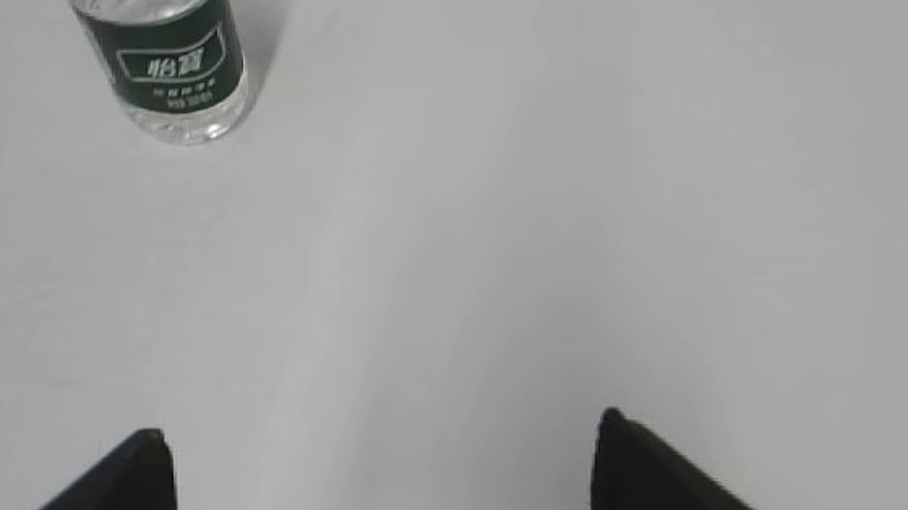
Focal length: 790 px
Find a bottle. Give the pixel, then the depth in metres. (166, 49), 0.314m
